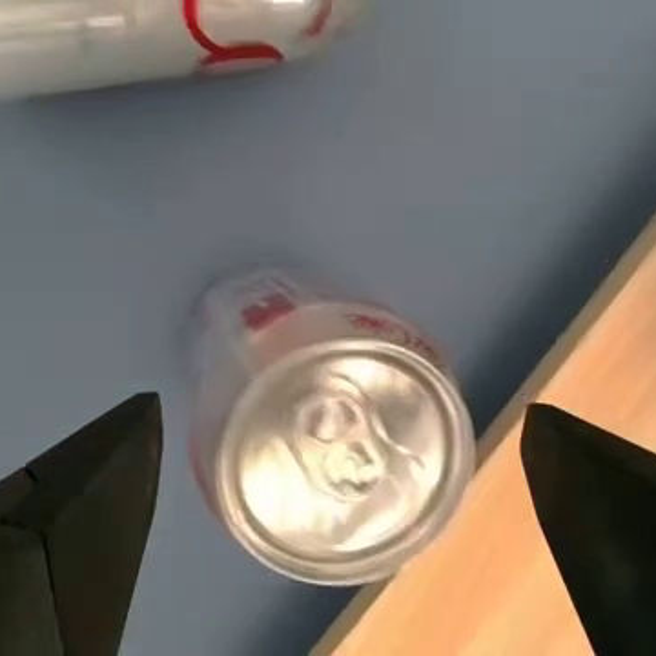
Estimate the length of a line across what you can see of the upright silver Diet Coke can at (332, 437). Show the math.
True size ~ 6.5 cm
Edge pixels: (332, 297), (332, 585)
Size in the image = 585 - 297 = 288 px
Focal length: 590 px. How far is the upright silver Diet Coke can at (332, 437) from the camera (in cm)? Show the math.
Distance = focal length * true size / size in the image = 590 * 6.5 / 288 = 13.3 cm
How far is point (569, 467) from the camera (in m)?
0.089
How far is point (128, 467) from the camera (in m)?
0.086
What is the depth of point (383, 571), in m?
0.134
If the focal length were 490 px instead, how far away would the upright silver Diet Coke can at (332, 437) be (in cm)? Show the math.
Distance = focal length * true size / size in the image = 490 * 6.5 / 288 = 11.1 cm
